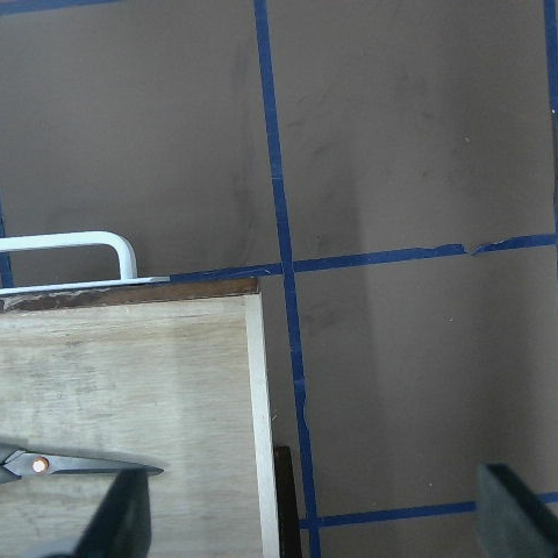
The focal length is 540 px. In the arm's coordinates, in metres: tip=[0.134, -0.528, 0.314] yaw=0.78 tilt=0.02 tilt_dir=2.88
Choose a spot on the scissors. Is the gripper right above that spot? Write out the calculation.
Scissors: pixel (12, 471)
Going straight down, the gripper lands at: (288, 319)
Gap right in the image ≈ -0.185 m
Gap up in the image ≈ -0.077 m
Image right, in the arm's axes = (cos(yaw), sin(yaw)) = (cos(0.78), sin(0.78)) = (0.711, 0.703)
Image up, in the arm's axes = (-sin(yaw), cos(yaw)) = (-0.703, 0.711)
Move = gap right · image right + gap up · image up = -0.185 · (0.711, 0.703) + (-0.077) · (-0.703, 0.711) = (-0.077, -0.185) m
Target = tip + move = (0.134, -0.528) + (-0.077, -0.185) = (0.057, -0.713) m
Length of the move = √((-0.077)² + (-0.185)²) = 0.200 m
Lined up (within 0.02 m)? 0.200 ≥ 0.02, so no
